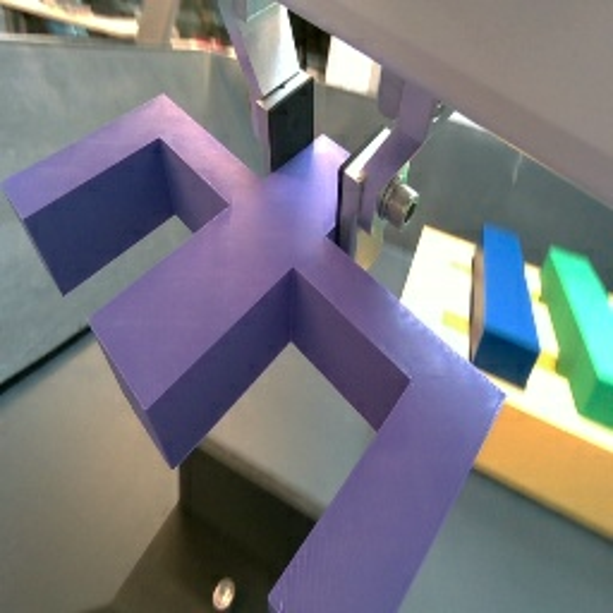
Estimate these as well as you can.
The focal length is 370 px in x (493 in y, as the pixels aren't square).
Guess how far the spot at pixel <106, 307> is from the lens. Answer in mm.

~101 millimetres

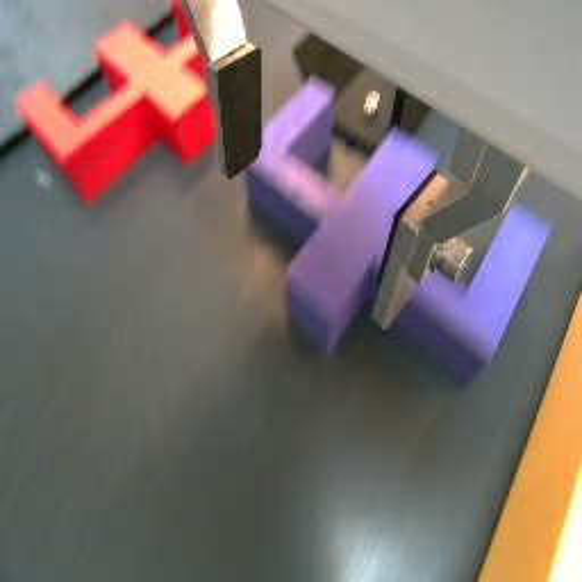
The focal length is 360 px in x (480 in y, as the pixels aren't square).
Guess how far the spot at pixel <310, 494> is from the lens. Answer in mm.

~164 millimetres

